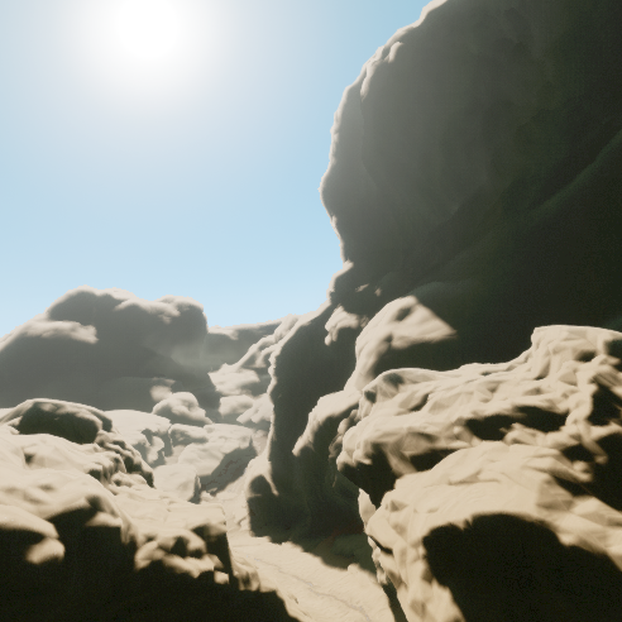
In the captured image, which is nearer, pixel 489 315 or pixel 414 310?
pixel 489 315

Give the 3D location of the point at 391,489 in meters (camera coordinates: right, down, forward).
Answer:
(2.87, 6.41, 13.89)

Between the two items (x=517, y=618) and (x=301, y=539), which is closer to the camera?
(x=517, y=618)

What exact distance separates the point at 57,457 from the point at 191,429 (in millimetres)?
50113

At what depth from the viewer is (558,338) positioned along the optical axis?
1381 centimetres

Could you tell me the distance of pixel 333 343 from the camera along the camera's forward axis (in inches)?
1470

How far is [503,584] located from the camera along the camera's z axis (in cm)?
965

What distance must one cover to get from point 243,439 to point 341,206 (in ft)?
129

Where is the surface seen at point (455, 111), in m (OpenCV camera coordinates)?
(12.18, -16.52, 35.75)

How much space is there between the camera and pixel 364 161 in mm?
39951

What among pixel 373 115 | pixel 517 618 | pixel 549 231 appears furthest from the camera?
pixel 373 115

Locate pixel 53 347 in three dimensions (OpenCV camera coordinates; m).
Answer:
(-47.85, 6.98, 74.87)

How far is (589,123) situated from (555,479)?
3139 cm

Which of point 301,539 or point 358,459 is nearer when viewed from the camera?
point 358,459

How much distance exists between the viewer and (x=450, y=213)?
39764mm

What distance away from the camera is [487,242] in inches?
1272

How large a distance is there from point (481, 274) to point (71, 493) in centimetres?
2797

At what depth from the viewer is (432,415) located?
15673mm

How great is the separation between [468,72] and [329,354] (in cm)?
2629

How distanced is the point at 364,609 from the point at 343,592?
3099mm

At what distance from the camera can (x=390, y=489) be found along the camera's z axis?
14.0 metres

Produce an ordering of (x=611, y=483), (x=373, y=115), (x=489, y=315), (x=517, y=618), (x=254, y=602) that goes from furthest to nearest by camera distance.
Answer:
(x=373, y=115)
(x=489, y=315)
(x=254, y=602)
(x=611, y=483)
(x=517, y=618)

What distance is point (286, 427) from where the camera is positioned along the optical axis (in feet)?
127
